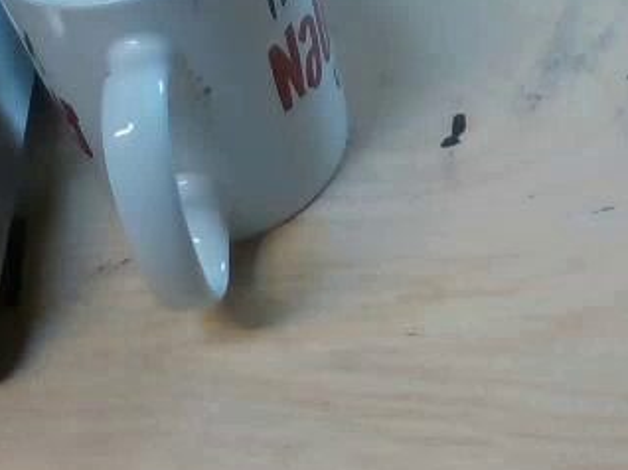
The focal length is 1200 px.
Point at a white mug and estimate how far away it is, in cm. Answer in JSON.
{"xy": [164, 32], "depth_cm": 28.8}
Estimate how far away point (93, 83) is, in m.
0.304
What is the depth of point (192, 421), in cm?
32.6
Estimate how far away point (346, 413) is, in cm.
31.5
